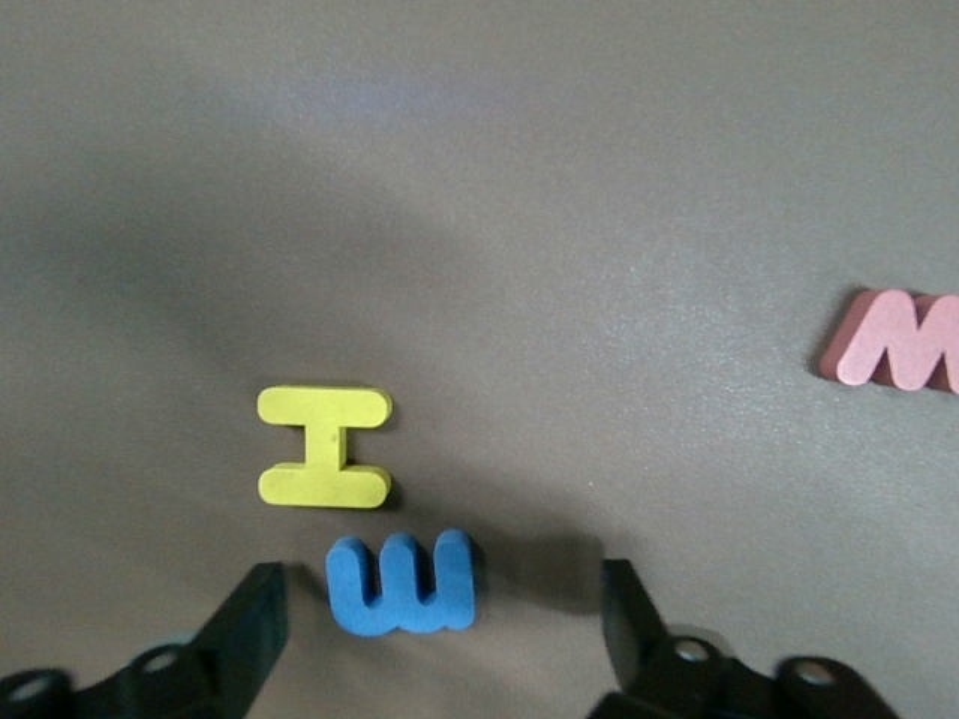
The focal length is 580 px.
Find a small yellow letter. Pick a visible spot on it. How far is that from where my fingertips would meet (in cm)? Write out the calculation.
Where the fingertips would meet: at (444, 572), depth ≈ 16.4 cm
Small yellow letter: at (324, 411), depth ≈ 14.3 cm
Forward = object depth - fingertip depth = 14.3 - 16.4 = -2.1 cm
Right of the fingertips ≈ -2.8 cm
Down from the fingertips ≈ -4.8 cm
Distance = √(forward² + right² + down²) = √((-2.1)² + (-2.8)² + (-4.8)²) = 5.9 cm
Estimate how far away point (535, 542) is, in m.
0.15
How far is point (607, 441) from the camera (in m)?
0.15
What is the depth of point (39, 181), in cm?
14.5
